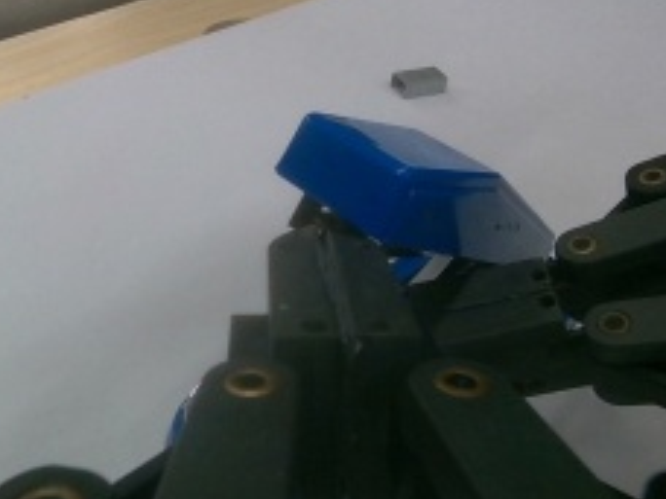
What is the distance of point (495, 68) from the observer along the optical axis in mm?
337

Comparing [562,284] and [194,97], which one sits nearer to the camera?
[562,284]

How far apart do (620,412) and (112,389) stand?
14.3 cm

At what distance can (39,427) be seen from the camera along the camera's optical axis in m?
0.159

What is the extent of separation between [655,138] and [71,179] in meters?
0.256

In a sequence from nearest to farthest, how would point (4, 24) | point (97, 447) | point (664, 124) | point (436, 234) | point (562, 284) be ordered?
point (436, 234), point (562, 284), point (97, 447), point (664, 124), point (4, 24)

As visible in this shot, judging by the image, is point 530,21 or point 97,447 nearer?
point 97,447

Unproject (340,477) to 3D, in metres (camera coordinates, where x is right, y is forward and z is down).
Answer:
(0.001, 0.067, 0.024)

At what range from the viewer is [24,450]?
0.503 feet

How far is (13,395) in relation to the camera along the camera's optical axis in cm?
16.4

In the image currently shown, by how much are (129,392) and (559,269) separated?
114mm

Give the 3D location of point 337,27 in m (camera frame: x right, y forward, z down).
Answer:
(0.002, 0.356, -0.124)

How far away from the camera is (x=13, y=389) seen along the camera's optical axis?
16.5 centimetres

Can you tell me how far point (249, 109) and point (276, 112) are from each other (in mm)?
12

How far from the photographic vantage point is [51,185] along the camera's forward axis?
228 mm

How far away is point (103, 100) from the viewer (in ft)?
0.901

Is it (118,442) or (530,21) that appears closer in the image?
(118,442)

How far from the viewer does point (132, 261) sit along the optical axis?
206 mm

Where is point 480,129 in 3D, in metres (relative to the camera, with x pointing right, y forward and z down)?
(0.065, 0.293, -0.054)

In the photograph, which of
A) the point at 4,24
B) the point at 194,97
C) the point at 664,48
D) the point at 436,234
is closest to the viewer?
the point at 436,234

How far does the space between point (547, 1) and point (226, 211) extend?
28.6cm

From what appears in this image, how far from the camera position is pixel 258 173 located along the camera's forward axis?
0.250 metres

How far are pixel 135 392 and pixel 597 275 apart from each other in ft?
0.388
